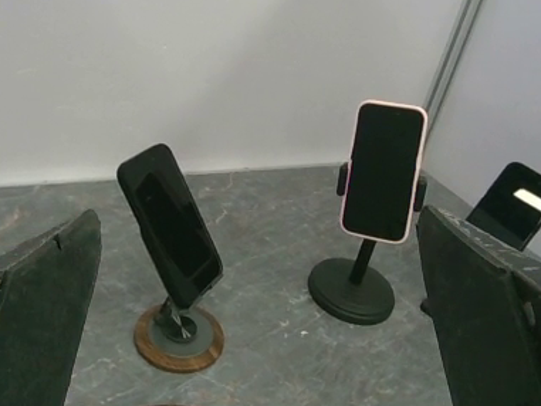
Query: In this picture, how far from the camera is the black pedestal stand @ (352, 291)?
Options: 707 millimeters | 357 millimeters
Result: 707 millimeters
Query: At what distance from the camera does the pink-cased phone @ (382, 171) appear?
Options: 1241 millimeters | 597 millimeters
Result: 597 millimeters
Query: Hey, which is nearer the camera, the black phone @ (172, 225) or pixel (459, 19)?
Options: the black phone @ (172, 225) | pixel (459, 19)
Result: the black phone @ (172, 225)
Query: What's the distance from my viewpoint to the grey marbled table @ (271, 379)?
Options: 284 millimeters | 1189 millimeters | 582 millimeters | 2431 millimeters
Result: 582 millimeters
